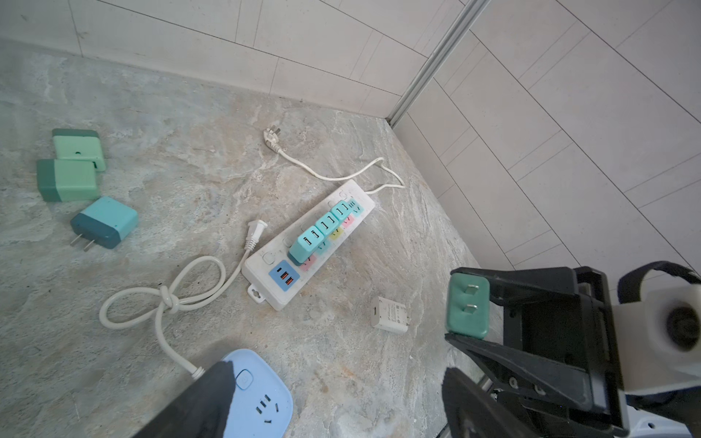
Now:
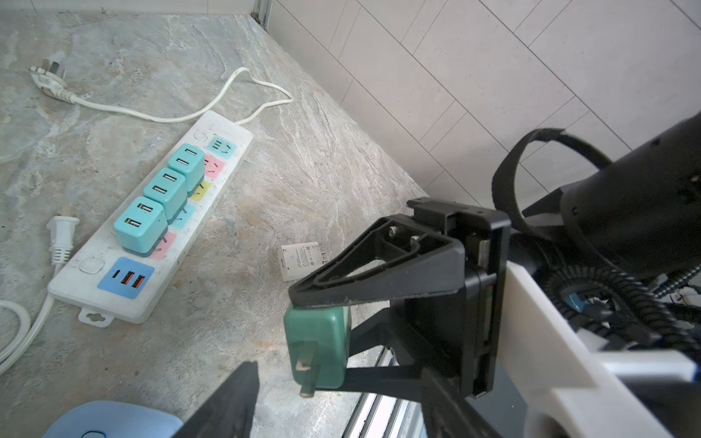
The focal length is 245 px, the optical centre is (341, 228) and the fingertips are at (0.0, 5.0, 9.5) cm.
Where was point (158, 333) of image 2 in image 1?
[284, 324]
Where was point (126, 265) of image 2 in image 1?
[285, 266]
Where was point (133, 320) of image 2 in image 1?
[277, 306]
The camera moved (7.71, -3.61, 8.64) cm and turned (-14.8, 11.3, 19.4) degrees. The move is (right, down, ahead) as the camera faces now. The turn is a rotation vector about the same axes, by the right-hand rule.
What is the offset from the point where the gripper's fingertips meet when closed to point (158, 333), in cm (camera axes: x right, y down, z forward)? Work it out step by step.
Match in image 1: (284, 324)
Lens distortion: small
With the camera's turn undone = (284, 324) rotated by (14.8, -11.3, -19.4) degrees = (262, 281)
Shift in x = 262 − 158 = 104 px
Pixels from centre = 262 − 341 = -79 px
Depth = (focal length × move right − pixels from centre × move ahead) / shift = (245 × 7.71 − (-79) × 8.64) / 104 = (1888.95 − (-682.56)) / 104 = 2571.51 / 104 = 24.7 cm
Right of the camera ≈ -18.4 cm
Down from the camera ≈ 9.9 cm
From the fingertips = (right, down, depth) − fingertips = (-18.4, 9.9, 24.7) − (0.0, 5.0, 9.5) = (-18.4, 4.9, 15.2) cm
Would closing now pinch that exact spot? no
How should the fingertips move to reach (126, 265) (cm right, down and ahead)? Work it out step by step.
Match in image 1: (285, 266)
Lens distortion: small
With the camera's turn undone = (285, 266) rotated by (14.8, -11.3, -19.4) degrees = (239, 229)
Shift in x = 239 − 126 = 113 px
Pixels from centre = 239 − 341 = -102 px
Depth = (focal length × move right − pixels from centre × move ahead) / shift = (245 × 7.71 − (-102) × 8.64) / 113 = (1888.95 − (-881.28)) / 113 = 2770.23 / 113 = 24.5 cm
Right of the camera ≈ -21.4 cm
Down from the camera ≈ 3.3 cm
From the fingertips = (right, down, depth) − fingertips = (-21.4, 3.3, 24.5) − (0.0, 5.0, 9.5) = (-21.4, -1.7, 15.0) cm
Would closing now pinch that exact spot? no
